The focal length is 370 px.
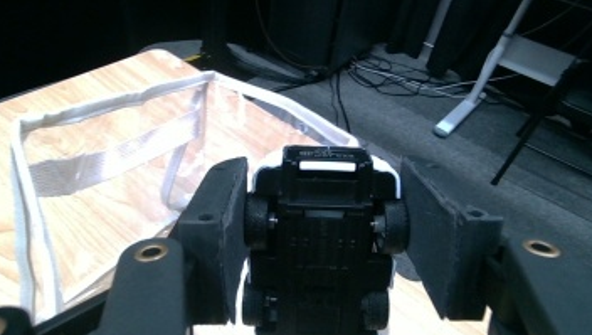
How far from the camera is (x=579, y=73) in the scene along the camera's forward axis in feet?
4.30

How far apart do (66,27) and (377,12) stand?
1.45 meters

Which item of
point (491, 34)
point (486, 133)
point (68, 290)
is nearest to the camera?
point (68, 290)

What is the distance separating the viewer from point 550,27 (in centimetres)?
167.5

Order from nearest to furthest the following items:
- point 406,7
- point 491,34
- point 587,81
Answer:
point 587,81 → point 491,34 → point 406,7

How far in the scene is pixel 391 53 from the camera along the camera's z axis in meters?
2.22

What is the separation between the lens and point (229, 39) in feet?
5.96

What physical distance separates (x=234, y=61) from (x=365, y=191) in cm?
184.2

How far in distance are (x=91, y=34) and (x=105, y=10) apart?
0.11 meters

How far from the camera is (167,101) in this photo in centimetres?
32.5

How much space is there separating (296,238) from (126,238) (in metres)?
0.33

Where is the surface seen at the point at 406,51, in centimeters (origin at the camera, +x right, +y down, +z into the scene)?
(66.9, -70.7, 220.8)

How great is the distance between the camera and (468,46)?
77.98 inches

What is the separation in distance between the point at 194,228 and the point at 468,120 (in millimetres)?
1966

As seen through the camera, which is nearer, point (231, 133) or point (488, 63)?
point (231, 133)

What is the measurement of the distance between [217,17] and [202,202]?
173.5 cm

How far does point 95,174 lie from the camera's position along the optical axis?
271 mm

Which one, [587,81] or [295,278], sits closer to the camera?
[295,278]

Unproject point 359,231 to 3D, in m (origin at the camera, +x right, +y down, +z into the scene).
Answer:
(0.016, 0.016, 0.094)

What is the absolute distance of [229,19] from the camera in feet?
5.68

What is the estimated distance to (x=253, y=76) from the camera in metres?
1.83

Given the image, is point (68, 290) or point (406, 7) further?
point (406, 7)

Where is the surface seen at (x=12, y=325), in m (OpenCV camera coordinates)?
(-0.041, 0.023, 0.052)
